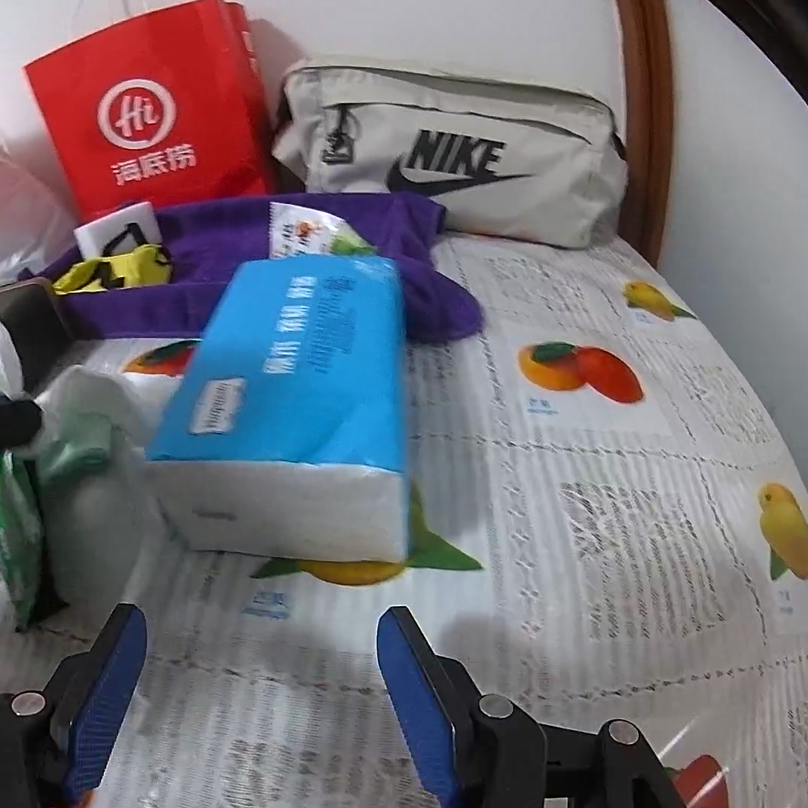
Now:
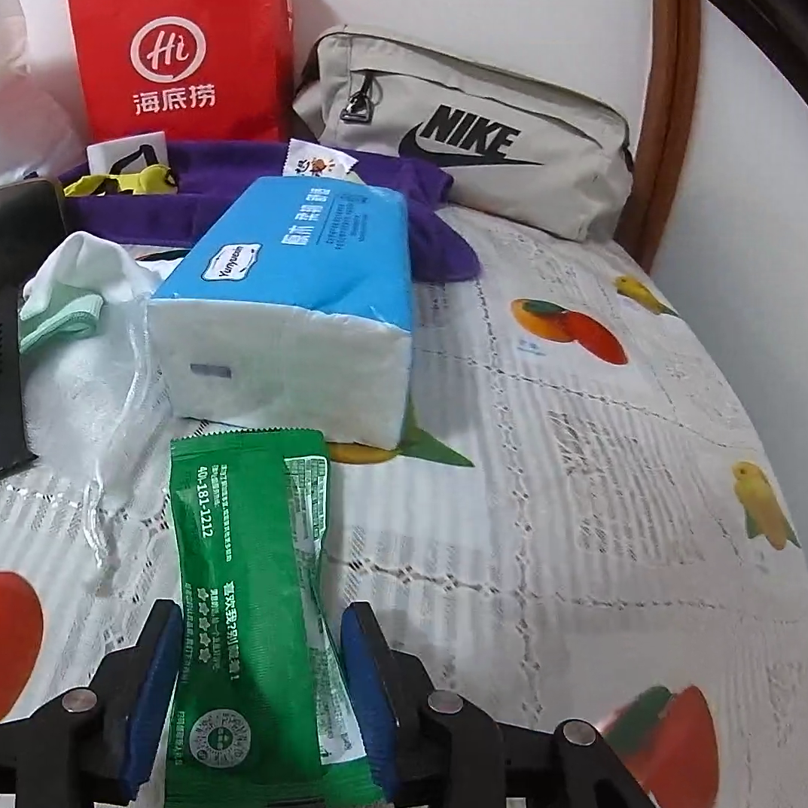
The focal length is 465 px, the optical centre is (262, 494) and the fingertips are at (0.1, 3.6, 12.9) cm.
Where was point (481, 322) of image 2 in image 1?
[488, 386]
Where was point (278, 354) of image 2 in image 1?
[274, 500]
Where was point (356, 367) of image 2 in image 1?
[352, 506]
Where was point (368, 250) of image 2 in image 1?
[355, 365]
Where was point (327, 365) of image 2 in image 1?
[323, 506]
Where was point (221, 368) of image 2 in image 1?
[223, 513]
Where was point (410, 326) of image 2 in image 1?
[401, 450]
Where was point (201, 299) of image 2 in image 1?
[191, 460]
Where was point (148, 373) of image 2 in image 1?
[157, 517]
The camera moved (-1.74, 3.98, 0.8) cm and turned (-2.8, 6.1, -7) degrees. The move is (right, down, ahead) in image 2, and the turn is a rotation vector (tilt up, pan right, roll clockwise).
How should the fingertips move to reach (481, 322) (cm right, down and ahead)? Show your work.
In image 1: (488, 386)
Lens distortion: too large to triangulate
Estimated depth ≈ 22.4 cm
Right of the camera ≈ 12.1 cm
Down from the camera ≈ -9.5 cm
From the fingertips = (right, down, depth) - fingertips = (12.1, -9.5, 22.4) - (0.1, 3.6, 12.9) = (12.0, -13.1, 9.5) cm
Is that point where the fingertips would close? no
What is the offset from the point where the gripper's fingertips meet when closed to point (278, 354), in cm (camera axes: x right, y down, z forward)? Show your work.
In image 1: (274, 500)
Lens distortion: small
Corrected for the turn = (274, 500) rotated by (2.8, -6.1, 7) degrees = (225, 476)
Disparity in y = 476 - 354 = 122 px
Pixels from centre = 476 - 494 = -18 px
Depth = (focal length * move down - pixels from centre * move ahead) / disparity = (465 * 3.98 - (-18) * 0.8) / 122 = (1850.7 - (-14.4)) / 122 = 1865.1 / 122 = 15.3 cm
Right of the camera = (x - centre x) * depth / focal length = (278 - 262) * 15.3 / 465 = 0.5 cm
Down from the camera = (y - centre y) * depth / focal length = (354 - 494) * 15.3 / 465 = -4.6 cm
From the fingertips = (right, down, depth) - fingertips = (0.5, -4.6, 15.3) - (0.1, 3.6, 12.9) = (0.4, -8.2, 2.4) cm
Is that point where the fingertips would close? no
